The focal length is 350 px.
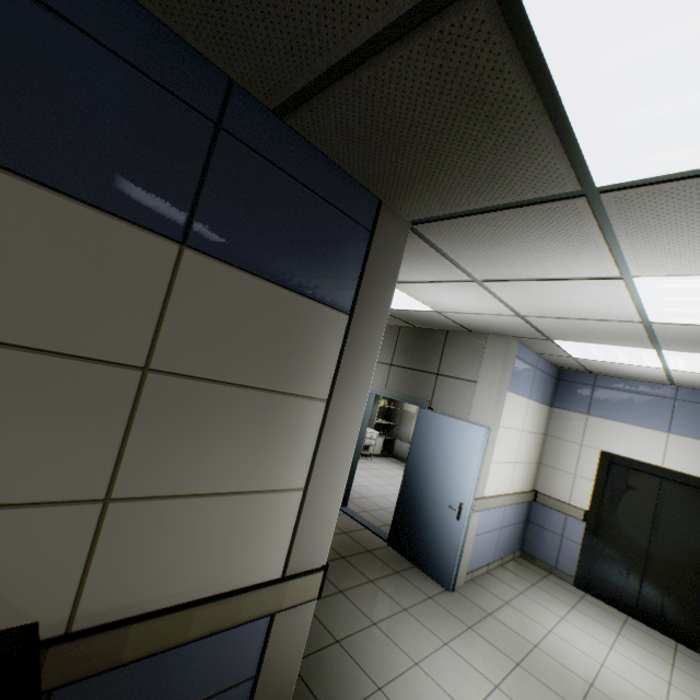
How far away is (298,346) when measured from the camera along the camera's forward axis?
1790mm

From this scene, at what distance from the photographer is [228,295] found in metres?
1.51

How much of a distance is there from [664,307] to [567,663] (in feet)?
11.9

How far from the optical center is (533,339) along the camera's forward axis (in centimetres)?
447

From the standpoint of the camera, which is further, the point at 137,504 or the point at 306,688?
the point at 306,688

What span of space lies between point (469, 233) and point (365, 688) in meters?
3.38

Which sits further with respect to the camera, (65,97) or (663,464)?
(663,464)

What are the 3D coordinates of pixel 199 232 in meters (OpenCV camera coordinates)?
(-0.60, -0.47, 1.40)

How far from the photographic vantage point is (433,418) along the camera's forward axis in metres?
4.99

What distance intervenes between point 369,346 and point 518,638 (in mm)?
3906

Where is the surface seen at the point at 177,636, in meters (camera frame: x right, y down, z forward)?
(-0.73, 1.22, 1.49)

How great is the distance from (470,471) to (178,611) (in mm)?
3694

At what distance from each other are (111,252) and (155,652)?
1.59 m

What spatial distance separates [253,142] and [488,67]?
3.10ft

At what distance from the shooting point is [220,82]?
138cm

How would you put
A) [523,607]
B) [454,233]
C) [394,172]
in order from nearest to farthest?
[394,172]
[454,233]
[523,607]

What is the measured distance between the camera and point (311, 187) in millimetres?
1726

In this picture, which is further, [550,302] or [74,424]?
[550,302]

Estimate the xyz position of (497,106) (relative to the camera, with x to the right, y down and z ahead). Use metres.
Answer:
(0.50, -0.84, 1.20)

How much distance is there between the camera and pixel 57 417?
1172 millimetres

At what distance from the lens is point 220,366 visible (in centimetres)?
153

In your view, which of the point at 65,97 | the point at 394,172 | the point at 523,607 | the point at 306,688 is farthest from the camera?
the point at 523,607

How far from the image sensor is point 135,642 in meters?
1.37
